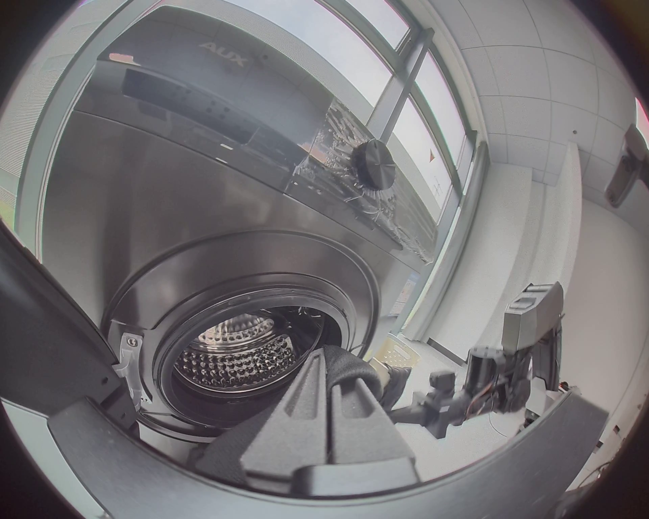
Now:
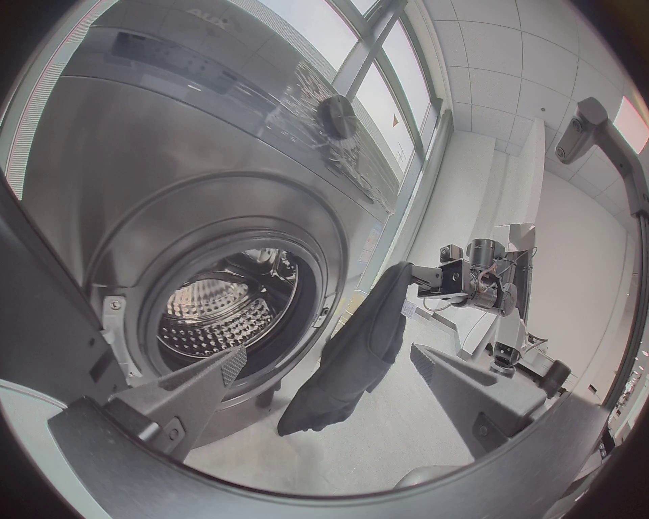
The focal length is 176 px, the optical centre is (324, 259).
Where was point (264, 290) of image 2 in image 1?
[290, 327]
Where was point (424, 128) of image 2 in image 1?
[461, 163]
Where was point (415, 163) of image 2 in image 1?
[452, 198]
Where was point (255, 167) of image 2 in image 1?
[281, 224]
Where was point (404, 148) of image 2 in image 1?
[440, 182]
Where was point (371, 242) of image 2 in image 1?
[405, 293]
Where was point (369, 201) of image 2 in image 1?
[406, 252]
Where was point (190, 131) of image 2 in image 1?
[210, 186]
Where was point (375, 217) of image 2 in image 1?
[411, 267]
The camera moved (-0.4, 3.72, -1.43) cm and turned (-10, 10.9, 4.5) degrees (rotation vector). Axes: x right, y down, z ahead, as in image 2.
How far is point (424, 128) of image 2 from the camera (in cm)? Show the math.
Match in image 1: (461, 163)
Lens distortion: too large to triangulate
Estimated depth ~ 168.7 cm
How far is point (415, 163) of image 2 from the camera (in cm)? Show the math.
Match in image 1: (452, 198)
Lens distortion: too large to triangulate
Estimated depth ~ 185.8 cm
